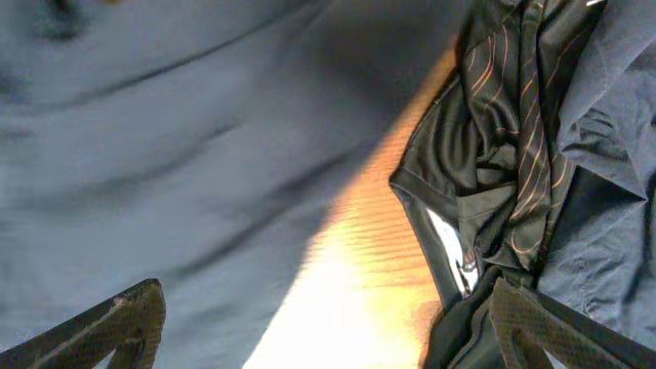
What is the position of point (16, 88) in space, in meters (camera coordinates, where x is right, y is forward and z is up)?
(-0.242, 0.259, 0.074)

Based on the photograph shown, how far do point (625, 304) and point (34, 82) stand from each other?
0.49m

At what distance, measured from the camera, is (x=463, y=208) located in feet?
0.82

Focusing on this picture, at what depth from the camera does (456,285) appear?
26.5 cm

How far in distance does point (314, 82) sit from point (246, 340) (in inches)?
8.57

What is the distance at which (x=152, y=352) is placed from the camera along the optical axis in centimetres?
9.1

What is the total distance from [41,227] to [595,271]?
430mm

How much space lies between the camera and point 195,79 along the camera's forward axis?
25.9 centimetres

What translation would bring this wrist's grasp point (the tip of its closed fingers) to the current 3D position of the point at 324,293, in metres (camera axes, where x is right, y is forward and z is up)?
(0.000, 0.178, -0.056)

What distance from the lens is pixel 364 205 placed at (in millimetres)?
267

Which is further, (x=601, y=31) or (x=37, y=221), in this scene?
(x=37, y=221)

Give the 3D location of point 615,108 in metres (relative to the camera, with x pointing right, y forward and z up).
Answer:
(0.202, 0.229, 0.052)

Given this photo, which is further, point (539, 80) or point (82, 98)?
point (82, 98)

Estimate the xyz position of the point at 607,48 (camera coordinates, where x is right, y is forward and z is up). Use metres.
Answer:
(0.178, 0.208, 0.085)

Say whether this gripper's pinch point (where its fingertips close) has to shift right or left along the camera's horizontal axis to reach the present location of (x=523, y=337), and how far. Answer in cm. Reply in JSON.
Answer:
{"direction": "right", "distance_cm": 4.8}

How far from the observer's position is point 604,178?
0.23 meters

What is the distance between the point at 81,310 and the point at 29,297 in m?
0.04

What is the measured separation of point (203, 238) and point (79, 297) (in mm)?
116

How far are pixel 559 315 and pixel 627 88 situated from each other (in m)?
0.24

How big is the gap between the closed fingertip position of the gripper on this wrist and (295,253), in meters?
0.18

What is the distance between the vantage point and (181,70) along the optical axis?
0.848 feet

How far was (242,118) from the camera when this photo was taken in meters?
0.26

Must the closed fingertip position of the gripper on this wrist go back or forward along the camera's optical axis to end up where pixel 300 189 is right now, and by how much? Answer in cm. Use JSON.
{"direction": "forward", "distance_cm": 17.1}

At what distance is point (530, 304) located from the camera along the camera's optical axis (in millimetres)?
78
